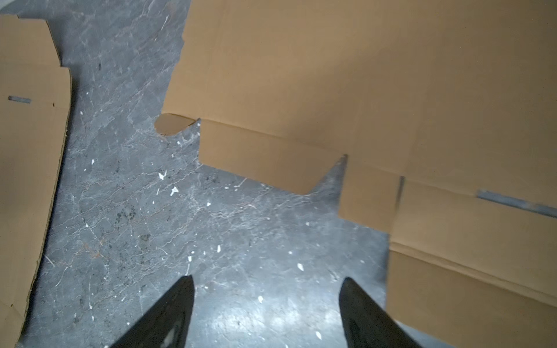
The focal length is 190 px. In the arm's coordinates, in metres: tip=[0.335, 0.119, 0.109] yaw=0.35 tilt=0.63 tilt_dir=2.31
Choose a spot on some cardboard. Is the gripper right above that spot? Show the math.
Cardboard: at (35, 83)
Spot straight below the gripper: (291, 241)
Error right in the image ≈ -0.380 m
Error up in the image ≈ 0.202 m
Image right, in the arm's axes = (cos(yaw), sin(yaw)) = (cos(0.35), sin(0.35)) = (0.939, 0.343)
Image up, in the arm's axes = (-sin(yaw), cos(yaw)) = (-0.343, 0.939)
Move = error right × image right + error up × image up = -0.380 × (0.939, 0.343) + 0.202 × (-0.343, 0.939) = (-0.426, 0.059) m
Goal = tip + move = (0.335, 0.119) + (-0.426, 0.059) = (-0.091, 0.178) m
Length of the move = √((-0.426)² + 0.059²) = 0.430 m
Lined up (within 0.02 m)? 0.430 ≥ 0.02, so no
